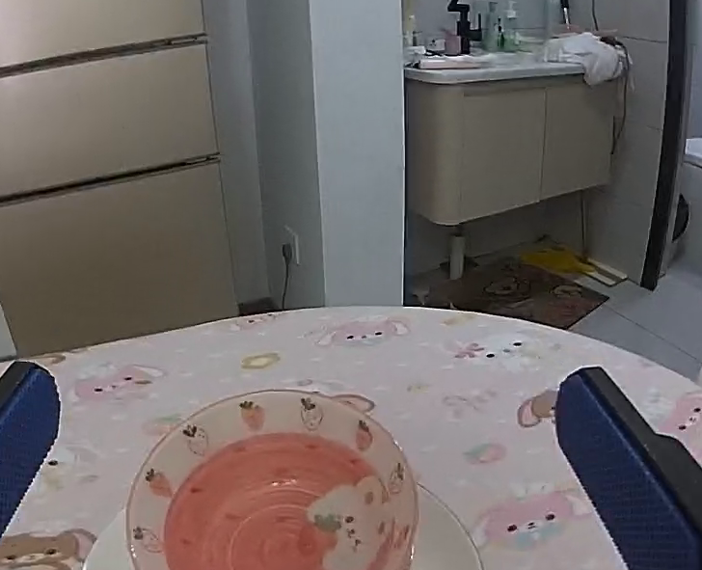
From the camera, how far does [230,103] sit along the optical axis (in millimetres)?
1654

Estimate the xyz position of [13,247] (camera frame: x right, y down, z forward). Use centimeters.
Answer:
(-67.1, -5.7, 104.5)

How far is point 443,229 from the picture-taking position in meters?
2.142

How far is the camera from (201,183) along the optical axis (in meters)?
1.175

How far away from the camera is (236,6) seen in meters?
1.531

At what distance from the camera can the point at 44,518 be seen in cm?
35.2

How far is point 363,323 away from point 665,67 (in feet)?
5.480

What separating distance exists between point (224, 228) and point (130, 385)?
775mm

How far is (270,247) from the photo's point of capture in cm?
183.0

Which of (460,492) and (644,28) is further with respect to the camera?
(644,28)

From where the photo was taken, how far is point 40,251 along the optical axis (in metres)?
1.075

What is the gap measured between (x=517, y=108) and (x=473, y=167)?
21.2 centimetres

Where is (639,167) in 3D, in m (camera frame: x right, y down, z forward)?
(1.030, -0.381, 1.893)

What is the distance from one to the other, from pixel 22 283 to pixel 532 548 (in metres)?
1.094

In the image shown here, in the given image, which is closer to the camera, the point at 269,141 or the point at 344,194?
the point at 344,194

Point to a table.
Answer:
[498, 373]

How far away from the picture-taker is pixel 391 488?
0.251 metres

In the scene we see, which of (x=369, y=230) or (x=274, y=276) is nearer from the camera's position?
(x=369, y=230)
